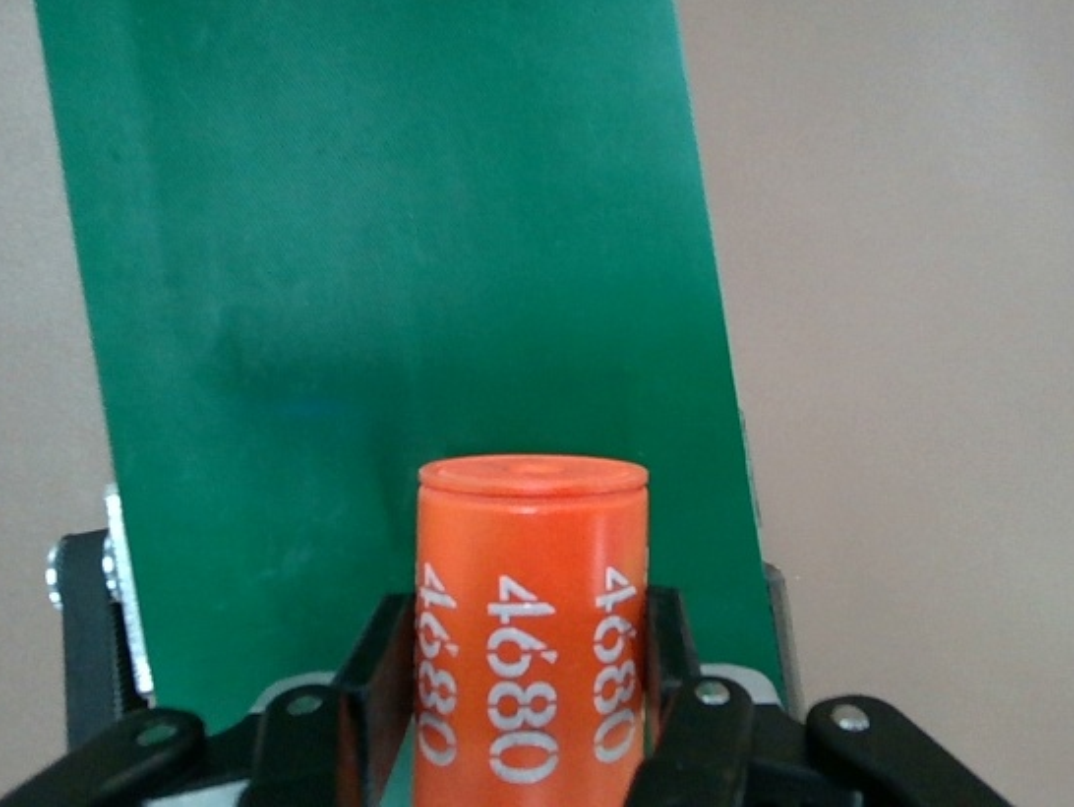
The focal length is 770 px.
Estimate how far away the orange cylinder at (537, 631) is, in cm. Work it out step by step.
Real size: about 4.0 cm
Endpoints: (418, 629), (642, 633)
Size in pixels = sqrt((642 - 418)^2 + (633 - 629)^2) = 224 px
Depth = focal length * real size / size in pixels = 770 * 4.0 / 224 = 13.8 cm
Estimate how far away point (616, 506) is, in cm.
13.3
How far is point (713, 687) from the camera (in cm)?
11.6
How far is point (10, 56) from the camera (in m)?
0.227
